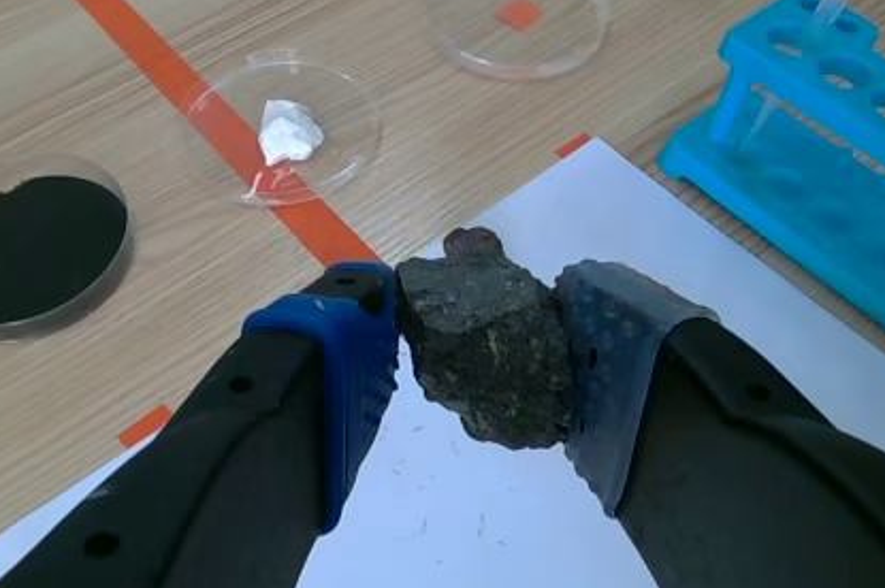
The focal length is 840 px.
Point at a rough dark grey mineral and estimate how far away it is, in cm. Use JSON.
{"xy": [485, 335], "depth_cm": 13.2}
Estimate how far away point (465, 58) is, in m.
0.40
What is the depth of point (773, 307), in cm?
32.0
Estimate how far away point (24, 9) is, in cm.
42.9
